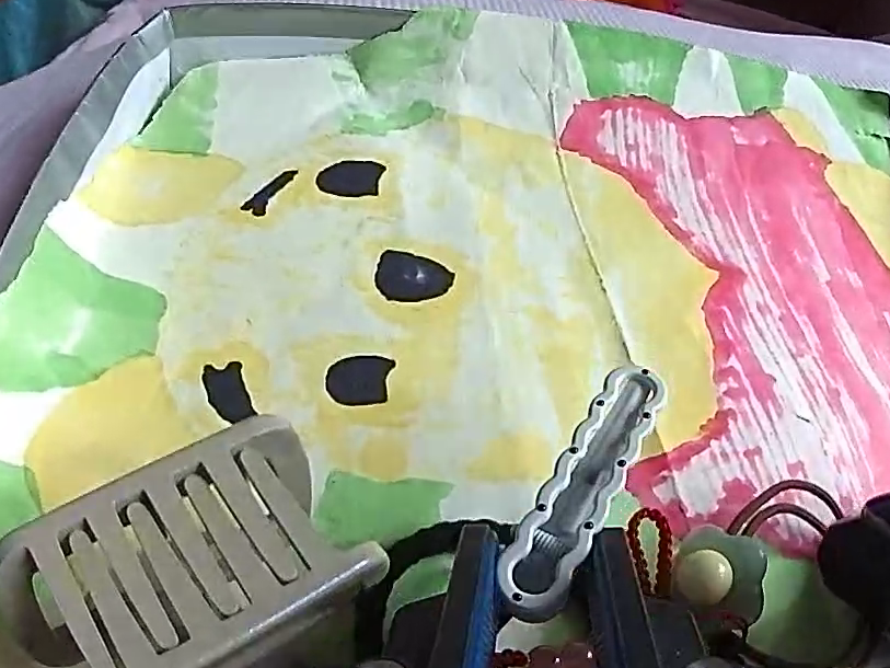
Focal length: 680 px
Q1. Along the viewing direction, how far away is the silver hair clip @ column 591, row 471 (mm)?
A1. About 118 millimetres.

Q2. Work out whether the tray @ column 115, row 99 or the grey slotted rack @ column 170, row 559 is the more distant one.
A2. The tray.

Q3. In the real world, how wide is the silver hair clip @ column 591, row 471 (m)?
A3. About 0.012 metres.

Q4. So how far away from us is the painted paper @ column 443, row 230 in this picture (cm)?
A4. About 20.2 centimetres.

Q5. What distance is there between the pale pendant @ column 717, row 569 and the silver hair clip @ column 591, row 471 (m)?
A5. About 0.036 metres.

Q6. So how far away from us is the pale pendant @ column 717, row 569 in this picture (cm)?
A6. About 12.9 centimetres.

